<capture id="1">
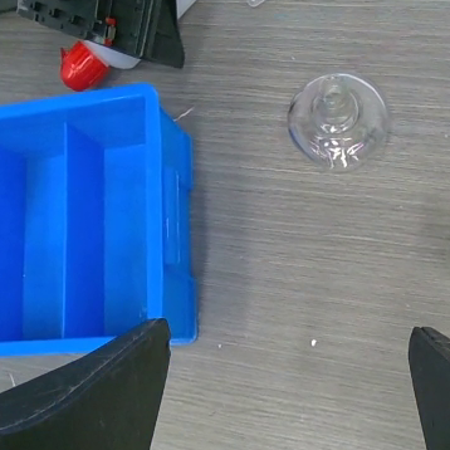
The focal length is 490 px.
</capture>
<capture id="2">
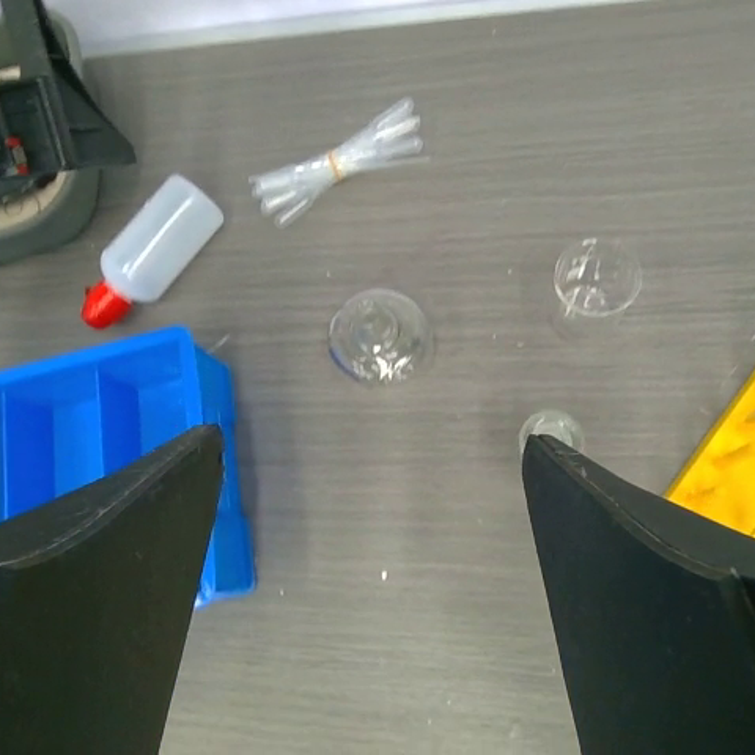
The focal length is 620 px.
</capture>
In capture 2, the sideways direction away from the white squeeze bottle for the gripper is right.
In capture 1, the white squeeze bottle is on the left.
